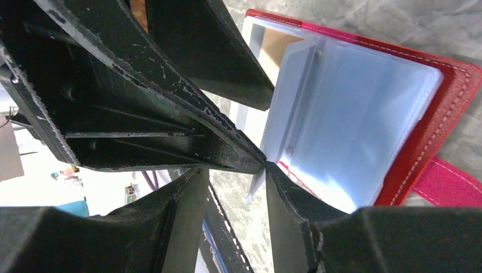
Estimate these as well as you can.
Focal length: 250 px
(1) How far apart are the fingertips and the red card holder seen at (462, 73)? (Unit: cm) A rough figure will do.
Solution: 12 cm
